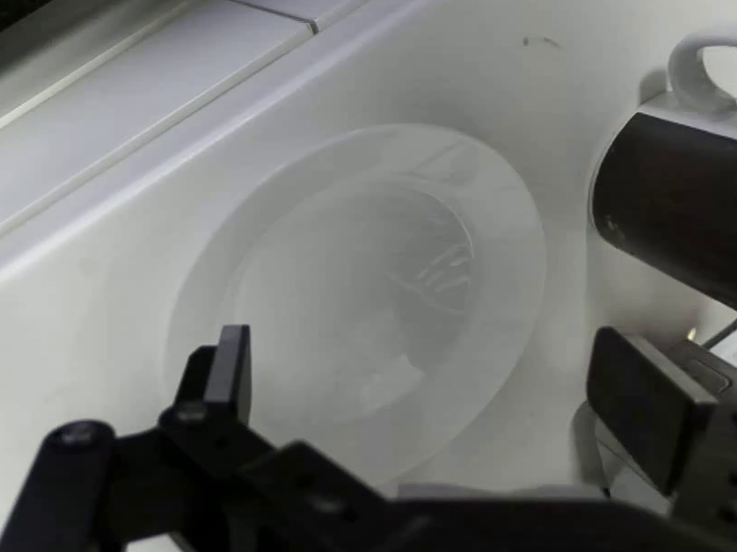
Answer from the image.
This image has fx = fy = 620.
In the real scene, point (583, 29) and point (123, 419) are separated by 10.1 in, point to point.
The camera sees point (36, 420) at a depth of 9.2 in.
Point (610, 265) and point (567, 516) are 11.7 in apart.
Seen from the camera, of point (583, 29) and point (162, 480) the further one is point (583, 29).
